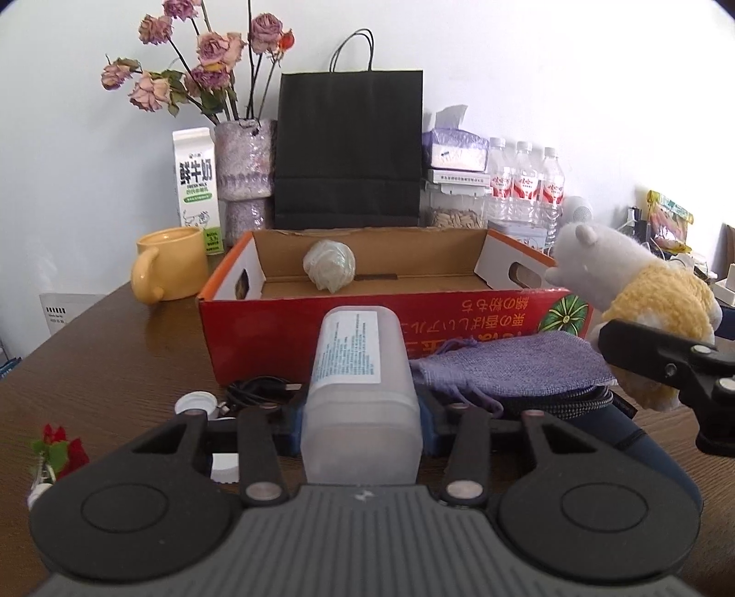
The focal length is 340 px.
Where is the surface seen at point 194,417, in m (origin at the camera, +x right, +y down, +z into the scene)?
(-0.050, 0.033, 0.088)

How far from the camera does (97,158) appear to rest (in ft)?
2.055

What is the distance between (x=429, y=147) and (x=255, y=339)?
0.445m

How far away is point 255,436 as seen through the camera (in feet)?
0.264

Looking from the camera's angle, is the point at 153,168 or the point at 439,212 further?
the point at 153,168

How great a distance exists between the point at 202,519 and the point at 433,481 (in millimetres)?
148

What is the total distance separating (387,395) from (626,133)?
0.892m

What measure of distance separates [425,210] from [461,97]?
0.263 meters

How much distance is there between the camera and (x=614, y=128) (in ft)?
1.854

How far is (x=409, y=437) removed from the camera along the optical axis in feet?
0.320

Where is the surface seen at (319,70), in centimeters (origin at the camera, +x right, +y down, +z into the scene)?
(-9.0, -47.2, 56.4)

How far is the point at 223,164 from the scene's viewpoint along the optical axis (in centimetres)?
53.4

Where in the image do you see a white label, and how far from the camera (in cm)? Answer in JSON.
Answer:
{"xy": [352, 348], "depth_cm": 12.9}

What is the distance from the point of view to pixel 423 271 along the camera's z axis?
463 mm

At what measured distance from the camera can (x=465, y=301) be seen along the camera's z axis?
233 millimetres

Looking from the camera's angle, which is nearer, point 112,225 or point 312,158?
point 312,158

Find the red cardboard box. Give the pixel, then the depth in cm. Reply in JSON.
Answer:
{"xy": [429, 312], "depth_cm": 23.1}

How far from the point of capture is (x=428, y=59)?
1.797ft

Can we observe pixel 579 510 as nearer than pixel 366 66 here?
Yes

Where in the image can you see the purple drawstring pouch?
[510, 368]
